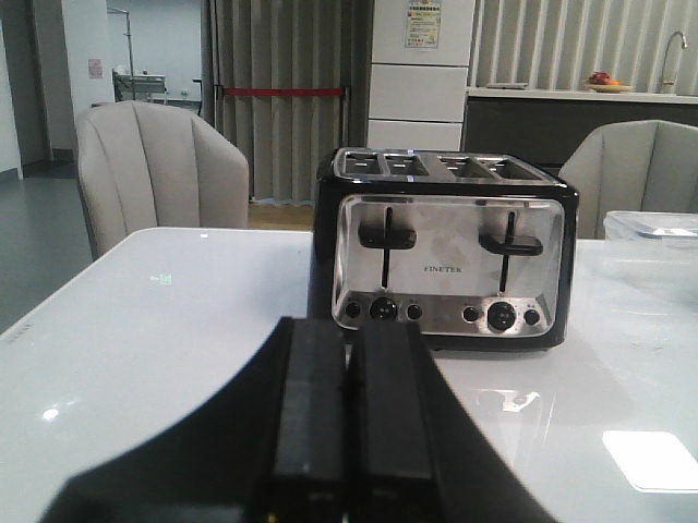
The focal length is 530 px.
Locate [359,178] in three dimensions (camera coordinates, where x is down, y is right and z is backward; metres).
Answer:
(-0.057, 0.009, -0.514)

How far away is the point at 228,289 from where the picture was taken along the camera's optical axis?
2.275ft

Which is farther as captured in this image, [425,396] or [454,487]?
[425,396]

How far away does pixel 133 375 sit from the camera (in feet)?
1.62

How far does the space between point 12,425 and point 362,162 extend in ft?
1.40

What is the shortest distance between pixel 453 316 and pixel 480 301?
1.23 inches

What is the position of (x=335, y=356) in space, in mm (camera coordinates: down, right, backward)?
(23, -3, -102)

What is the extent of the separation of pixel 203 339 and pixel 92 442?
6.66 inches

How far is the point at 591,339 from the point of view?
0.59 meters

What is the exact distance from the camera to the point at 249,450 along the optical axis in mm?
70

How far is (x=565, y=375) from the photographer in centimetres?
51.8

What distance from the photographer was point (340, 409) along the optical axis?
0.09 metres

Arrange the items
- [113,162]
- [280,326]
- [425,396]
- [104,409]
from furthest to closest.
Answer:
[113,162]
[104,409]
[280,326]
[425,396]

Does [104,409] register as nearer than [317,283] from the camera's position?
Yes

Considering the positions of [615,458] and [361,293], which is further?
[361,293]

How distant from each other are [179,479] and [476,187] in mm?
463

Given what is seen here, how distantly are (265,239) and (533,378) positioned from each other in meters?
0.52

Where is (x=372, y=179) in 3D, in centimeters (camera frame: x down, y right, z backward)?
(-5.6, 2.1, -50.9)

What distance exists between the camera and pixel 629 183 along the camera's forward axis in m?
1.70

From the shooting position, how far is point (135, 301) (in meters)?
0.65

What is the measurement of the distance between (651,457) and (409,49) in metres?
3.24

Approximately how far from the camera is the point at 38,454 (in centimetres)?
38.9

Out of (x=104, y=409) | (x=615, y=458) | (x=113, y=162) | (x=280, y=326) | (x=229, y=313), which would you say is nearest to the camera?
(x=280, y=326)
